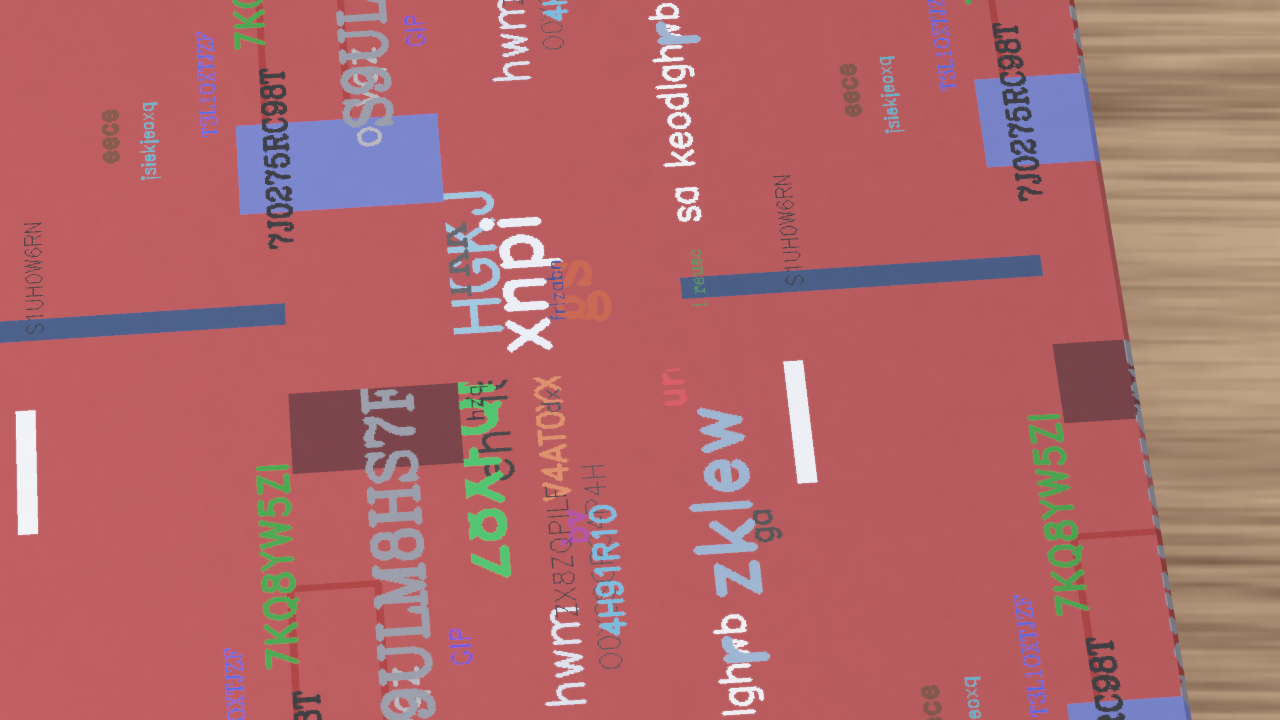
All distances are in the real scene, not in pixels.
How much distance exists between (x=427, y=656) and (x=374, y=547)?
0.060 ft

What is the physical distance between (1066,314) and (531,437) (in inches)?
2.90

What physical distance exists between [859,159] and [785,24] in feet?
0.083

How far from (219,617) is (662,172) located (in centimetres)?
9.2

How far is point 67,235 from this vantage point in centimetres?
75.0

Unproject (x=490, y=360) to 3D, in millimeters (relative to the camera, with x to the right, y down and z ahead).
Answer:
(-20, 0, 738)

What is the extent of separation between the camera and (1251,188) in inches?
32.51

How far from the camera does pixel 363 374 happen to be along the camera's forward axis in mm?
736

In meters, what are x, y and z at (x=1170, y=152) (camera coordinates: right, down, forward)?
(0.079, -0.031, 0.830)

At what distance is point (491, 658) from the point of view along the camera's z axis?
2.331ft

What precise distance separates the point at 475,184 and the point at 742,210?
0.036m

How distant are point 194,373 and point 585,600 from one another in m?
0.063

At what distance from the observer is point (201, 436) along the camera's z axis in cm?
73.0

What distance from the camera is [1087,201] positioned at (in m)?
0.753

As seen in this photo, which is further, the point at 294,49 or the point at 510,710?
the point at 294,49

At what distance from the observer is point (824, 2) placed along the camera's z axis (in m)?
0.773

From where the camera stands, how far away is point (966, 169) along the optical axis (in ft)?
2.482

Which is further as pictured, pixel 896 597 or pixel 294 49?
pixel 294 49

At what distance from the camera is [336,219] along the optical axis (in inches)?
29.58

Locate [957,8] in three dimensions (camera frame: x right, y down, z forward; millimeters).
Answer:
(44, -49, 773)
